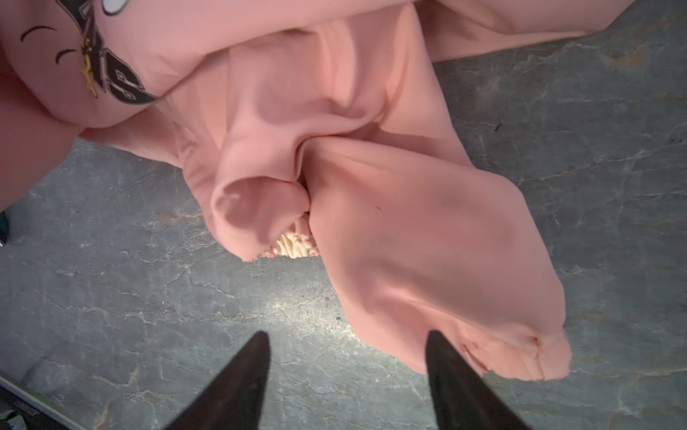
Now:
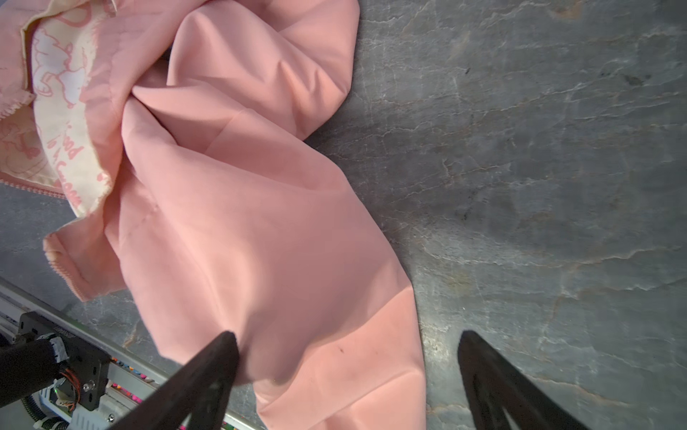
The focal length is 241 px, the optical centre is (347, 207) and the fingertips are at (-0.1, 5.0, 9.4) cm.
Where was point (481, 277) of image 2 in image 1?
[518, 382]
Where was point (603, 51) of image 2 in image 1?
[672, 110]
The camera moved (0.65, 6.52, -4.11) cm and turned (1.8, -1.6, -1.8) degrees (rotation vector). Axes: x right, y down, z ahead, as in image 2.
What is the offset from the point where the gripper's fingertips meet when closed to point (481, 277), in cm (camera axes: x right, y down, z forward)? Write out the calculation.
Match in image 1: (518, 382)
Lens distortion: small
With the camera's turn undone = (518, 382) rotated by (-1.8, 1.6, 1.8) degrees = (527, 403)
Shift in y = 403 - 277 = 126 px
Pixels from centre = 403 - 207 = 196 px
Depth = (focal length * move down - pixels from centre * move ahead) / shift = (241 * 6.52 - 196 * (-4.11)) / 126 = (1571.32 - (-805.56)) / 126 = 2376.88 / 126 = 18.9 cm
Right of the camera ≈ 10.5 cm
Down from the camera ≈ 5.2 cm
From the fingertips = (right, down, depth) - fingertips = (10.5, 5.2, 18.9) - (-0.1, 5.0, 9.4) = (10.6, 0.2, 9.5) cm
Between the fingers? no
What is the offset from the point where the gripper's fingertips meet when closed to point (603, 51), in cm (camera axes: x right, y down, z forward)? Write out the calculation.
Match in image 1: (672, 110)
Lens distortion: small
With the camera's turn undone = (672, 110) rotated by (-1.8, 1.6, 1.8) degrees = (691, 126)
Shift in x = 691 - 603 = 88 px
Pixels from centre = 691 - 347 = 344 px
Depth = (focal length * move right - pixels from centre * move ahead) / shift = (241 * 0.65 - 344 * (-4.11)) / 88 = (156.65 - (-1413.84)) / 88 = 1570.49 / 88 = 17.8 cm
Right of the camera ≈ 19.0 cm
Down from the camera ≈ -10.8 cm
From the fingertips = (right, down, depth) - fingertips = (19.0, -10.8, 17.8) - (-0.1, 5.0, 9.4) = (19.1, -15.8, 8.4) cm
Between the fingers? no
